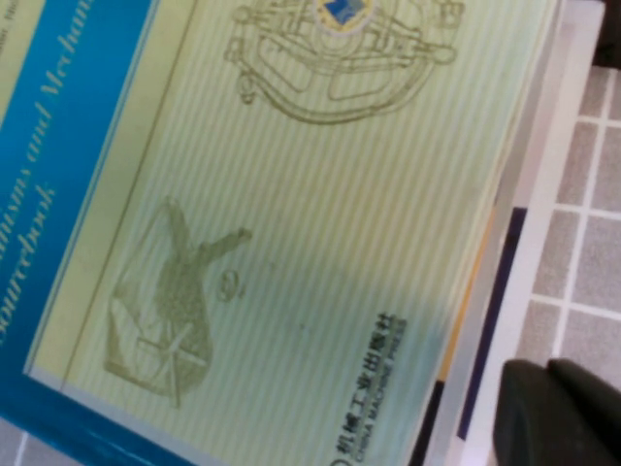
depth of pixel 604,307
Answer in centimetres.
23.8
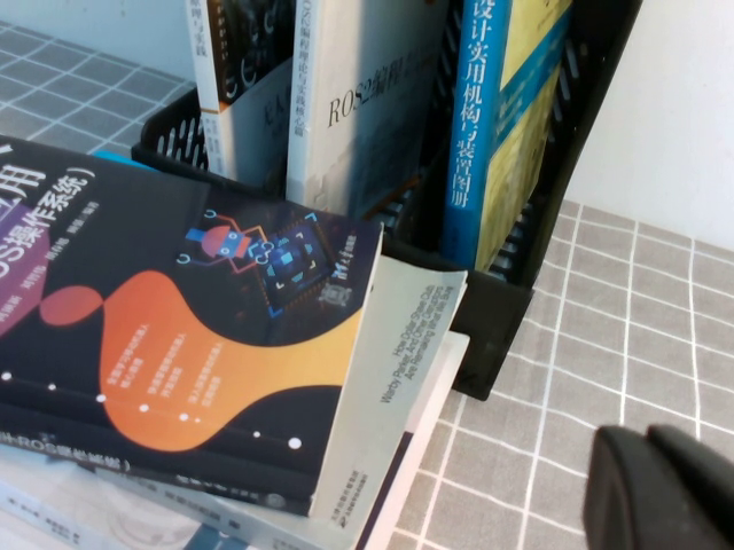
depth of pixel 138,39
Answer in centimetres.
65.5
